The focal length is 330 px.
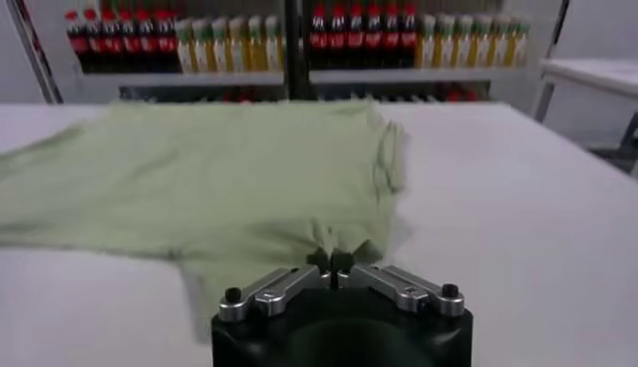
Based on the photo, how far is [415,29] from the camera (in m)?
1.299

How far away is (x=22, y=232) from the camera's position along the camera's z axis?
1.067 feet

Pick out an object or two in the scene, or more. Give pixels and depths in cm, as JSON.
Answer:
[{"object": "shirt", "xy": [214, 174], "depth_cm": 42.9}]

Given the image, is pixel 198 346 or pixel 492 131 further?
pixel 492 131

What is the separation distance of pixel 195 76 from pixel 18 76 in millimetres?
1497

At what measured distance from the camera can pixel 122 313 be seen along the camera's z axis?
0.240 m

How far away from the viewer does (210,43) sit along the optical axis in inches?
52.69

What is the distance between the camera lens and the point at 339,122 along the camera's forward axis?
595mm

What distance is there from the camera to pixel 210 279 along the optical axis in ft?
0.872

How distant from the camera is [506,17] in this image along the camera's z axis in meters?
1.280

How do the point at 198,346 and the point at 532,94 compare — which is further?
the point at 532,94

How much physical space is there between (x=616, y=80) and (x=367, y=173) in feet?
2.955

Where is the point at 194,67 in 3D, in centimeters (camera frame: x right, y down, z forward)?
(-53.2, -49.9, 136.8)

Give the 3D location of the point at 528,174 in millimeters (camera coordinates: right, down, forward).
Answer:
(264, -17, 420)

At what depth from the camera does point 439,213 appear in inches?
13.67

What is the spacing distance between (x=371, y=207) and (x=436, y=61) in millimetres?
1191

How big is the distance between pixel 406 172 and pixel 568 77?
0.959m
